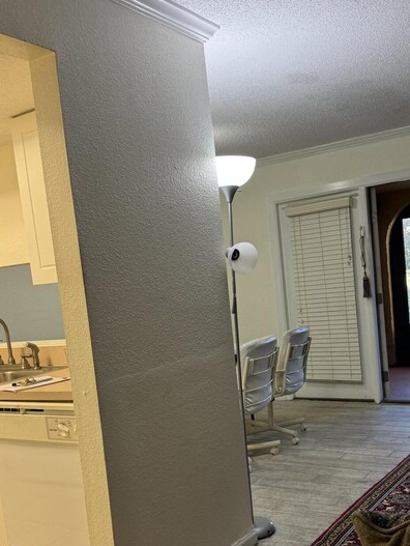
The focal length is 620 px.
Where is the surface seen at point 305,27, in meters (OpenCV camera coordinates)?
(0.51, -1.22, 3.26)

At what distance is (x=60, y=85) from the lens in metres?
2.30

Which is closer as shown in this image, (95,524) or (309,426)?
(95,524)

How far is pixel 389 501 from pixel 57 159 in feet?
8.17

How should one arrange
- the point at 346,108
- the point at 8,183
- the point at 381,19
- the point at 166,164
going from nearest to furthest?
the point at 166,164 → the point at 381,19 → the point at 8,183 → the point at 346,108

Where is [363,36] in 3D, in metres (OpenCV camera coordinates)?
(0.86, -1.26, 3.47)

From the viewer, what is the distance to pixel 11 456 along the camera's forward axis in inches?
109

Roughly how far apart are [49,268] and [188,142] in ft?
3.28

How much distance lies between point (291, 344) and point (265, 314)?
1804 millimetres

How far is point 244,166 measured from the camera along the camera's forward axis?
3.49 metres

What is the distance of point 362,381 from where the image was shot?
6140 millimetres

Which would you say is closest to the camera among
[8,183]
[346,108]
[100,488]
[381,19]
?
[100,488]

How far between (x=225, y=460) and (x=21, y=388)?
999 mm

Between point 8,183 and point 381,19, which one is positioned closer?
point 381,19

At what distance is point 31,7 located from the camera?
88.1 inches

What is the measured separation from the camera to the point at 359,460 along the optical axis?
4.19 metres

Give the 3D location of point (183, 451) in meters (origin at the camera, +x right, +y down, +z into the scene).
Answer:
(-0.09, 0.77, 2.63)

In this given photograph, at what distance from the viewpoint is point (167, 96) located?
2.82 m

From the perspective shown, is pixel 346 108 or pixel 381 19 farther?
pixel 346 108

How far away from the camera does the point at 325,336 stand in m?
6.38

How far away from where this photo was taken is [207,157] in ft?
9.93

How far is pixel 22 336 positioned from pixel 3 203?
0.84m

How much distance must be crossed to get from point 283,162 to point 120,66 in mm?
4126
